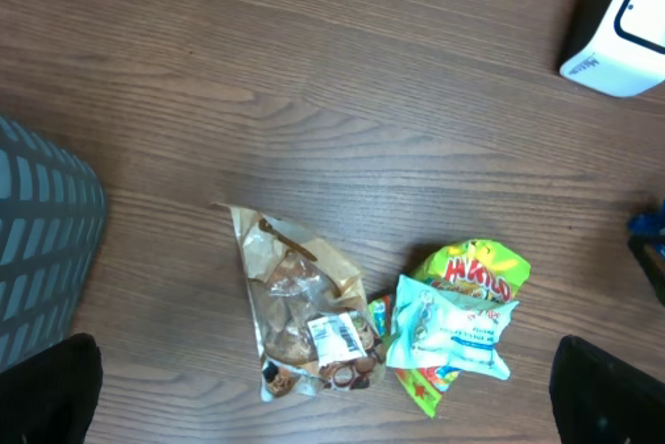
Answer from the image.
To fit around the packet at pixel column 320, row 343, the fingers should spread 10 cm.
